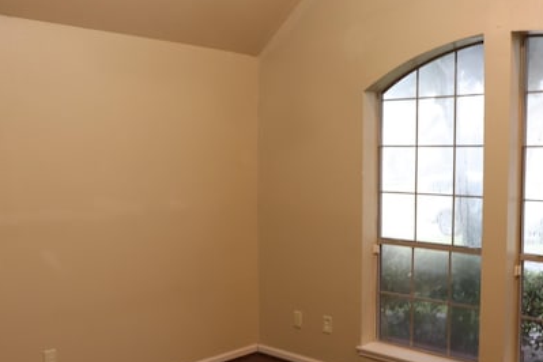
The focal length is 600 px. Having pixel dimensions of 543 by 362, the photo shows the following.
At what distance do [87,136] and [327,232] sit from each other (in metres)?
1.75

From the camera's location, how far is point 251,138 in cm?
465

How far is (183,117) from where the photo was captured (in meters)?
4.16

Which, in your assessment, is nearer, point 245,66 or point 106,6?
point 106,6

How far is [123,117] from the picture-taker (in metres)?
3.81

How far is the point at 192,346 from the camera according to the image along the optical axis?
4.26 m

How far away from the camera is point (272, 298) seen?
4.62 m

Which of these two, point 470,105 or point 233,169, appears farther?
point 233,169

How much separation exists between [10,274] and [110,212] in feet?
2.33

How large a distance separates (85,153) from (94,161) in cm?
8

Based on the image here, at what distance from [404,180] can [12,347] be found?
2613 millimetres

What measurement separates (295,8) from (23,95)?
200 cm

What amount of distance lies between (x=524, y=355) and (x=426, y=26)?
2021 millimetres

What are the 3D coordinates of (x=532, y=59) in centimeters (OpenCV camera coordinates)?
(146, -68, 340)

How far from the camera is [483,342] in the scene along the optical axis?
3.46 metres

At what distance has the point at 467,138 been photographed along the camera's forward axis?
12.1ft

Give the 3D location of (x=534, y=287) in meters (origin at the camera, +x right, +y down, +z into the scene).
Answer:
(1.49, 0.61, 3.43)

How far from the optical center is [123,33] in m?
3.79

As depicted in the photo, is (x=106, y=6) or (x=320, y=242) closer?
(x=106, y=6)

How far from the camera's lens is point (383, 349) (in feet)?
13.1

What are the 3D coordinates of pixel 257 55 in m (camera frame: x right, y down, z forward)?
(-0.11, -0.97, 4.63)
